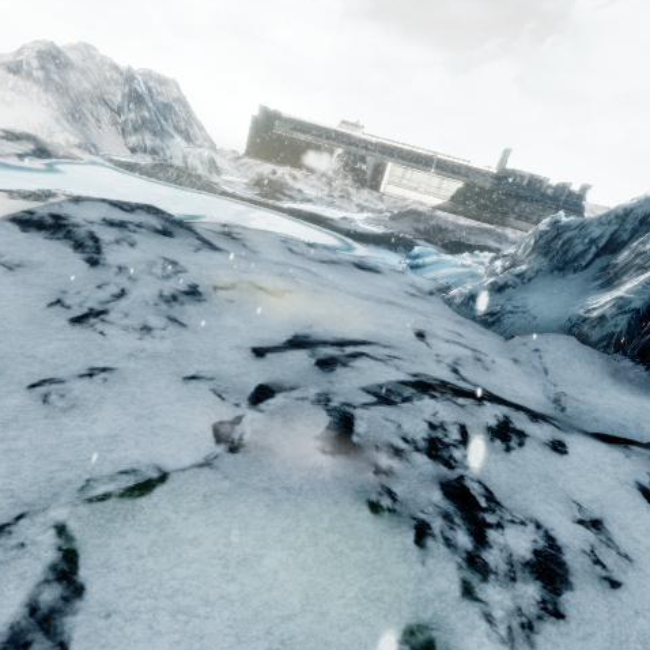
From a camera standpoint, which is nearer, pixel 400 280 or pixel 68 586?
pixel 68 586

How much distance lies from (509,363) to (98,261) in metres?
8.77

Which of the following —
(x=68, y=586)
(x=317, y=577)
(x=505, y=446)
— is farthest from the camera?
(x=505, y=446)

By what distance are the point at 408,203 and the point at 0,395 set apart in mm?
40869

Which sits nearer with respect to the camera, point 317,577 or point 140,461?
point 317,577

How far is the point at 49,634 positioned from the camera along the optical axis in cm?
237

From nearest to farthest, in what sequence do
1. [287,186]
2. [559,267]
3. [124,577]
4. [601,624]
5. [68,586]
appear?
[68,586]
[124,577]
[601,624]
[559,267]
[287,186]

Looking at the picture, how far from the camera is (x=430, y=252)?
61.3 ft

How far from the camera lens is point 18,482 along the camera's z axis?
3.29 meters

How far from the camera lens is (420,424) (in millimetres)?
5327

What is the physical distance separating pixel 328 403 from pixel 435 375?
2.56 m

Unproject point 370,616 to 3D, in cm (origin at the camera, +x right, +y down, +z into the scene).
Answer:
(34, 218, 311)

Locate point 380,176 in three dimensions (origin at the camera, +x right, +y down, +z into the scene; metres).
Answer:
(5.13, -14.16, 43.89)

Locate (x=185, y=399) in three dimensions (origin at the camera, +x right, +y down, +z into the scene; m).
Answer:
(-1.67, 0.89, 5.01)

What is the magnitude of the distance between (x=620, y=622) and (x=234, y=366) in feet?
16.2

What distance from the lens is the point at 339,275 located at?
13.5 meters

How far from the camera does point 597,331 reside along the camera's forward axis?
34.2ft

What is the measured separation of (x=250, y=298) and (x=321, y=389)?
4.01m

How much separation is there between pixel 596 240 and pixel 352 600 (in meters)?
12.8

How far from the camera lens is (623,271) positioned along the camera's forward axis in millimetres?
11587

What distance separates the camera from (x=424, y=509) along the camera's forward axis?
13.7 feet

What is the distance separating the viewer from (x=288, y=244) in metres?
15.1

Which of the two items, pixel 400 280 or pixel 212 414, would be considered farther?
pixel 400 280
